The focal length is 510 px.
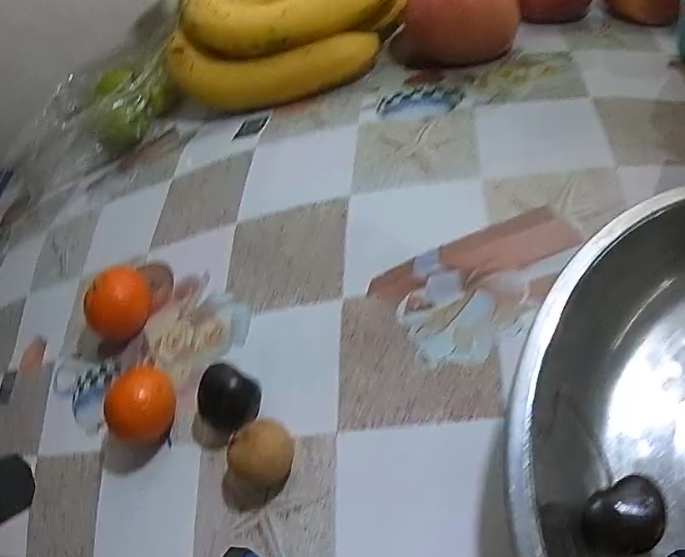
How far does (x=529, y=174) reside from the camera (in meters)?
0.236

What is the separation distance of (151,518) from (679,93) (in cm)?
36.1

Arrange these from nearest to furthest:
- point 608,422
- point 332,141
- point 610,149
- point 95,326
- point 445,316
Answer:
1. point 608,422
2. point 445,316
3. point 610,149
4. point 95,326
5. point 332,141

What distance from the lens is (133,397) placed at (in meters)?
0.208

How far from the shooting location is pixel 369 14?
1.041 ft

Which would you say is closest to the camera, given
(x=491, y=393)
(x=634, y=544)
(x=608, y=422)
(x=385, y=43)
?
(x=634, y=544)

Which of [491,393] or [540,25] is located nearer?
[491,393]

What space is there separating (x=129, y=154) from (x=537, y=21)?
32.7 cm

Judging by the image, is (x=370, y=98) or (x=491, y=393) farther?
(x=370, y=98)

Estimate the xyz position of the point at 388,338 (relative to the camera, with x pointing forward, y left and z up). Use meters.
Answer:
(0.210, -0.019, -0.025)

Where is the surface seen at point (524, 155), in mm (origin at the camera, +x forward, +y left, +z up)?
(244, -88, 66)

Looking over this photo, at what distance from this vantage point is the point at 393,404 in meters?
0.193

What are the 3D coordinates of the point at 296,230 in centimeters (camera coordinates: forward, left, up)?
(26.3, 2.4, 2.5)

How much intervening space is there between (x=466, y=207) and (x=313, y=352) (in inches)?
3.82

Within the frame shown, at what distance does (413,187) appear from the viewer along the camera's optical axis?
0.253 metres

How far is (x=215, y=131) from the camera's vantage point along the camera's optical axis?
1.171 feet

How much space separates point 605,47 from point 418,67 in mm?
125

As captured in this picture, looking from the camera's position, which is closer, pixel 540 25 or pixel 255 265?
pixel 255 265

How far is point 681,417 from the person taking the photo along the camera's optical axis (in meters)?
0.150

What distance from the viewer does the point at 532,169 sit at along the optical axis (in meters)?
0.237

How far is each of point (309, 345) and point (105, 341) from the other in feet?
0.459

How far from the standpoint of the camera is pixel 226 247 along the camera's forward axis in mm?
277

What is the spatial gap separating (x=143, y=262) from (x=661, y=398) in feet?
0.935
